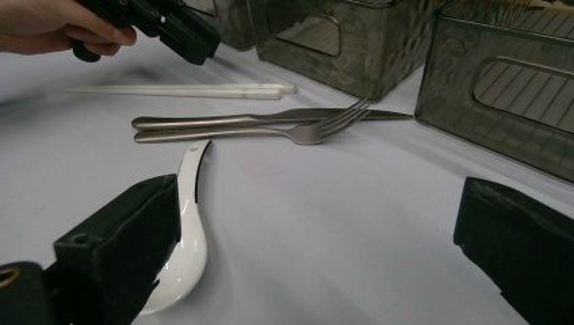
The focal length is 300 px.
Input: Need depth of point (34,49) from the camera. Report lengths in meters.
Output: 0.262 m
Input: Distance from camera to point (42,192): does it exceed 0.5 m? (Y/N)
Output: N
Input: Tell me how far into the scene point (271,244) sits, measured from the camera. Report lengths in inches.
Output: 6.5 in
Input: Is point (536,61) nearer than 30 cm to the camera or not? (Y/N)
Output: Y
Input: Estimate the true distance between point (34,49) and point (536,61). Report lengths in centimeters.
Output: 37.3 cm
